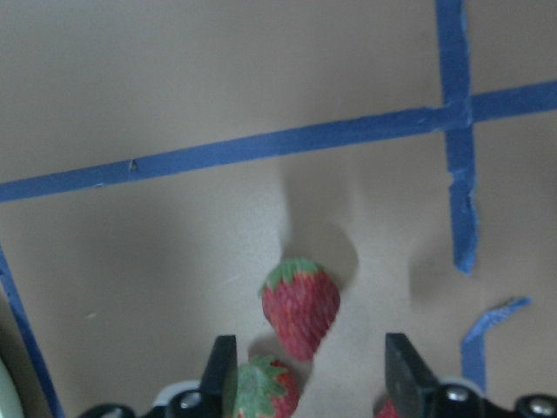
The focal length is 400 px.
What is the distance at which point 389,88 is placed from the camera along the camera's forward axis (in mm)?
151

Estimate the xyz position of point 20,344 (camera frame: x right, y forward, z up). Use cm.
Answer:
(-15.3, 23.7, -7.9)

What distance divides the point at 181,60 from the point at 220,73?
1.8 cm

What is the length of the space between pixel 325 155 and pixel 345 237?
3.6cm

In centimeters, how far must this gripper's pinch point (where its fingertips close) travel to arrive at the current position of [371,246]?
5.1

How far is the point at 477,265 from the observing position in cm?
16.1

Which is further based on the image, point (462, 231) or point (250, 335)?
point (250, 335)

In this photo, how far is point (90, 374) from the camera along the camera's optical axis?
0.231 meters

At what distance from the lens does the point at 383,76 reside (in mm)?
150

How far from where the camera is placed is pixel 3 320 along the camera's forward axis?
235 millimetres

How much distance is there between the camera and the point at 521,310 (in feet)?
0.532

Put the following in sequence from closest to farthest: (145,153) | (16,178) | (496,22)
(496,22), (145,153), (16,178)

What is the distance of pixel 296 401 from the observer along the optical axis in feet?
0.597

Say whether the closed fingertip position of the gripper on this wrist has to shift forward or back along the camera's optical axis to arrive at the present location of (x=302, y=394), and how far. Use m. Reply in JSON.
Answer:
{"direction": "forward", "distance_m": 0.040}

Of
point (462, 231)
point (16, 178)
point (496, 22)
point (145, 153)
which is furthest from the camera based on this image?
point (16, 178)

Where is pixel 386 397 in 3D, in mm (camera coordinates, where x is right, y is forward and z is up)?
(50, 189, -87)

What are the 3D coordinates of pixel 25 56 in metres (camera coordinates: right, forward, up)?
(-0.116, 0.184, 0.071)

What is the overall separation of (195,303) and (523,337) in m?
0.146

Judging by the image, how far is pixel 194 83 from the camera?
0.168m

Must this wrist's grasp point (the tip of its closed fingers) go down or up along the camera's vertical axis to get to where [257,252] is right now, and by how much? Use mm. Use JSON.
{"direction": "up", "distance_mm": 39}

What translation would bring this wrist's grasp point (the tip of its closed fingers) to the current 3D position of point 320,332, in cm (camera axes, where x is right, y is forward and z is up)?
(0.5, 0.7, 0.7)

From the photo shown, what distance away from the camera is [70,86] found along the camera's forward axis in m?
0.183

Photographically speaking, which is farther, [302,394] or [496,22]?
[302,394]

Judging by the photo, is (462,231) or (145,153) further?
(145,153)

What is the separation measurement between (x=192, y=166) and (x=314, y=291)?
76 mm

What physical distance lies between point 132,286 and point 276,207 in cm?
8.9

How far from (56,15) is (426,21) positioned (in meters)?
0.154
